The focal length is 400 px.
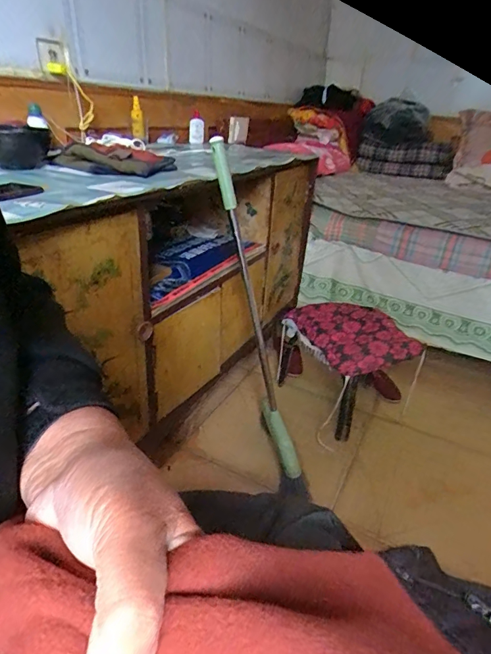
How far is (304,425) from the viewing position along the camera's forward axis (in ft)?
4.546

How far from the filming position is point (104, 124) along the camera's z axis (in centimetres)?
125.2

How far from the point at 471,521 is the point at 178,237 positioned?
125.9 centimetres

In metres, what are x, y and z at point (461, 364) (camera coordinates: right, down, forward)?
(0.867, 0.152, 1.618)

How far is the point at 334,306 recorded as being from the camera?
143.1 cm

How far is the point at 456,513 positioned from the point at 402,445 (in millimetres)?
253

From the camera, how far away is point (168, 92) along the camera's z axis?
1.465 meters

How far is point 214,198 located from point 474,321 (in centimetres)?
101.4

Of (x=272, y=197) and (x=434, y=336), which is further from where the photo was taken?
(x=434, y=336)

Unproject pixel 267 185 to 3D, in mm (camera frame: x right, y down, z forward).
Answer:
(73, -469, 1339)

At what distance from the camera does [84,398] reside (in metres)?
0.250

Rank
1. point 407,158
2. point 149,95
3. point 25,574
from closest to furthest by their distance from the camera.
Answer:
point 25,574 → point 149,95 → point 407,158

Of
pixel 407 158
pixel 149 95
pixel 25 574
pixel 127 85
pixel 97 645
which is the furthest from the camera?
pixel 407 158

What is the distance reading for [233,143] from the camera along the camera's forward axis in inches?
70.82

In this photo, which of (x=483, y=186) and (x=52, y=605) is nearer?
(x=52, y=605)

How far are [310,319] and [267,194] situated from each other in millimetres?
451

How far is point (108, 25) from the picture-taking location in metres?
1.199

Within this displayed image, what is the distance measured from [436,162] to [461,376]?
1.048m

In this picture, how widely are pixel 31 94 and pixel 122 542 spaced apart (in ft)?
4.095

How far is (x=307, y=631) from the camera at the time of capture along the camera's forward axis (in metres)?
0.153

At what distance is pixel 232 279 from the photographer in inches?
47.34

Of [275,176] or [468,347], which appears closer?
[275,176]

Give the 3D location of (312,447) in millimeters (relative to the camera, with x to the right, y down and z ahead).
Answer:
(219, 394, 1324)
